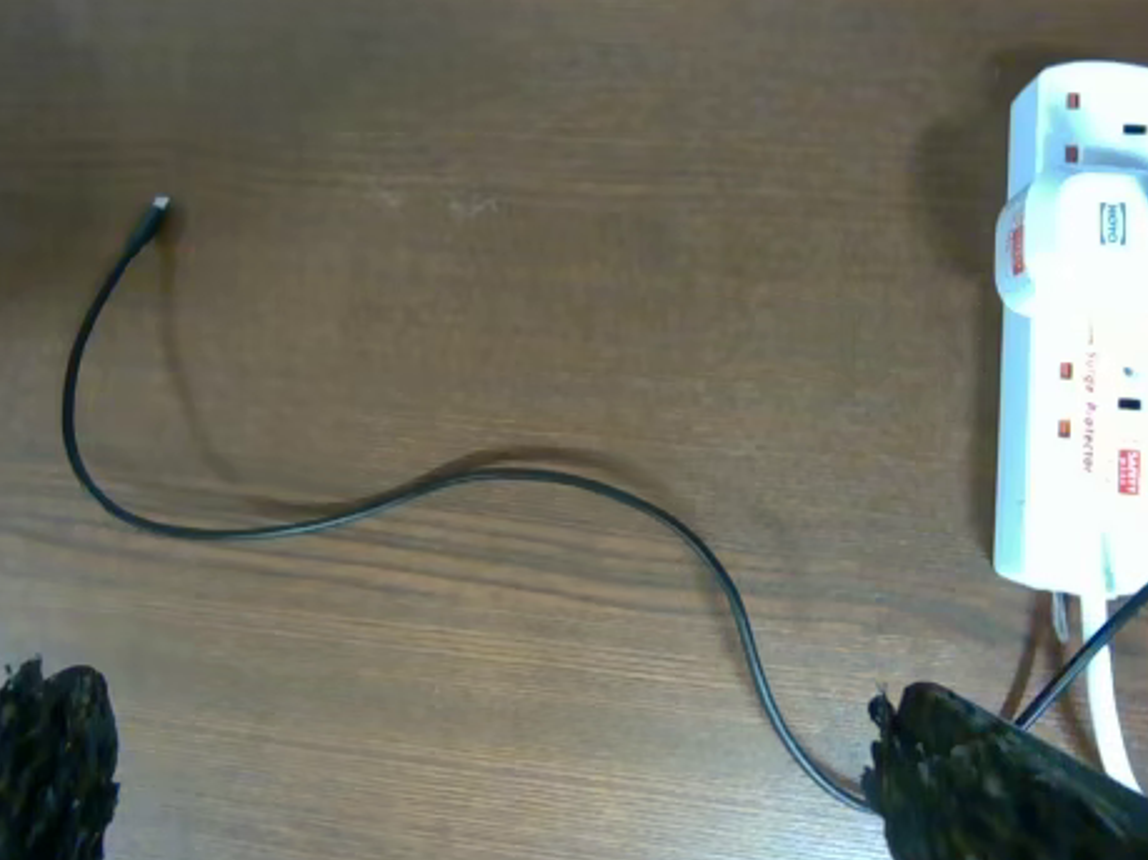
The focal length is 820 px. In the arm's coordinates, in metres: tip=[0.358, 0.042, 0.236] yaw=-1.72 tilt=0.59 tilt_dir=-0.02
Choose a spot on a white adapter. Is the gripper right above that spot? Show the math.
White adapter: pixel (1106, 273)
Going straight down, the gripper lands at: (562, 596)
Gap right in the picture ≈ 0.191 m
Gap up in the picture ≈ 0.115 m
Picture right, in the arm's axes = (cos(yaw), sin(yaw)) = (cos(-1.72), sin(-1.72)) = (-0.149, -0.989)
Picture up, in the arm's axes = (-sin(yaw), cos(yaw)) = (0.989, -0.149)
Move = gap right · picture right + gap up · picture up = 0.191 · (-0.149, -0.989) + 0.115 · (0.989, -0.149) = (0.085, -0.206) m
Goal = tip + move = (0.358, 0.042) + (0.085, -0.206) = (0.443, -0.164) m
Length of the move = √(0.085² + (-0.206)²) = 0.223 m
Lined up (within 0.02 m)? 0.223 ≥ 0.02, so no
